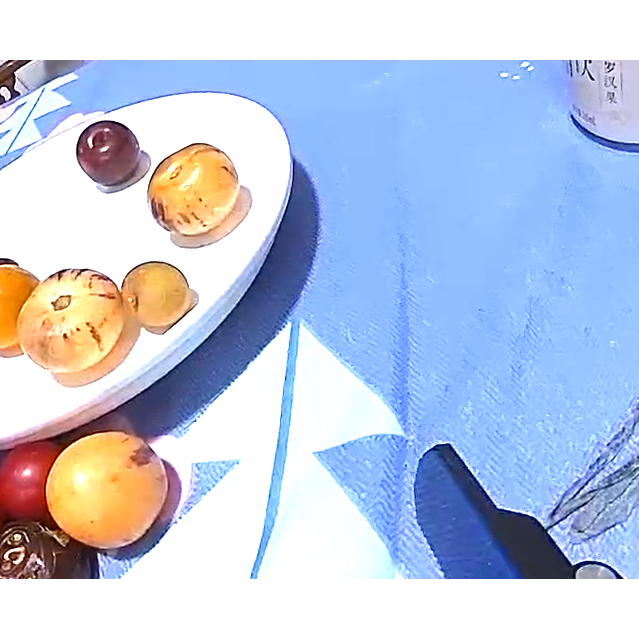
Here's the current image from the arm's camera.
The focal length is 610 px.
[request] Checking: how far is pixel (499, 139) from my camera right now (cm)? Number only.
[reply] 28.9
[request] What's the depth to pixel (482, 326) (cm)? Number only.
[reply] 21.8
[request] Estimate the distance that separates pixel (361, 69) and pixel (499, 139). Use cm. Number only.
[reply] 12.9
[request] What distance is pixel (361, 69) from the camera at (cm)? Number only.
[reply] 37.6
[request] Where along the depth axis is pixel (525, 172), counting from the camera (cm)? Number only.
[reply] 26.9
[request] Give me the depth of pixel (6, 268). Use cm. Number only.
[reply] 25.4
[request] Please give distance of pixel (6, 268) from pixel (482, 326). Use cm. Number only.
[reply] 20.8
